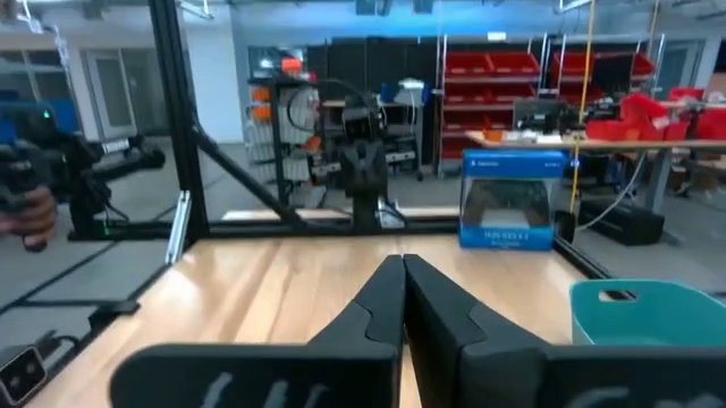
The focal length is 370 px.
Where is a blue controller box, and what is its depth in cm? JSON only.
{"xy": [511, 180], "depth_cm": 65.5}
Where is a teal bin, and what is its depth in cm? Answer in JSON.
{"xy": [672, 316], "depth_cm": 41.9}
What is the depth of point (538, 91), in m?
3.65
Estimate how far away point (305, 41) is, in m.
4.51
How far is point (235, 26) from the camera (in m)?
4.60
